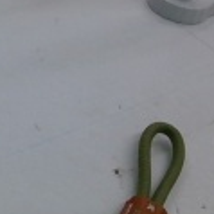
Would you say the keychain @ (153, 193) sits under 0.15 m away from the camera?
nope
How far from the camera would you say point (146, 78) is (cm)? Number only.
32.0
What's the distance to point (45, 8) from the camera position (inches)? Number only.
14.1
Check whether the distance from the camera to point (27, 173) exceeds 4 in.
yep
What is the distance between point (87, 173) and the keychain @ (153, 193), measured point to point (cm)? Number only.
4.0
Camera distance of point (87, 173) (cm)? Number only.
23.8
